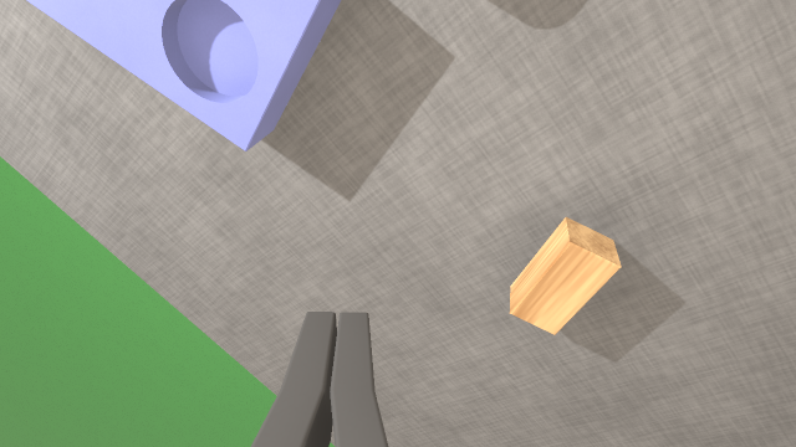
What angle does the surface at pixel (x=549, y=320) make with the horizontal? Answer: 0°
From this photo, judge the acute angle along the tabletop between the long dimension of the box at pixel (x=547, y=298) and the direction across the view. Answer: 67°
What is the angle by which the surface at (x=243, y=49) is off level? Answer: 0°
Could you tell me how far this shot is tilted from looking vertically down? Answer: 35°
